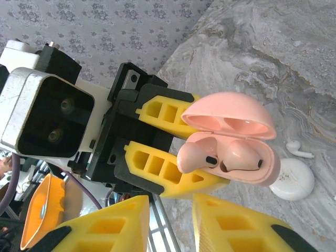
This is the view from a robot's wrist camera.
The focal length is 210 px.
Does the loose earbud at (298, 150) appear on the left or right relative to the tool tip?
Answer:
Confirmed: right.
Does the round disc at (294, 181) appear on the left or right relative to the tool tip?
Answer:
Confirmed: right.
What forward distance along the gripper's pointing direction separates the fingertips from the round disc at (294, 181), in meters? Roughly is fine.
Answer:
Around 0.11 meters to go.
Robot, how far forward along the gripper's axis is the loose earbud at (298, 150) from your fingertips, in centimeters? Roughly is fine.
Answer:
Around 15 centimeters forward.
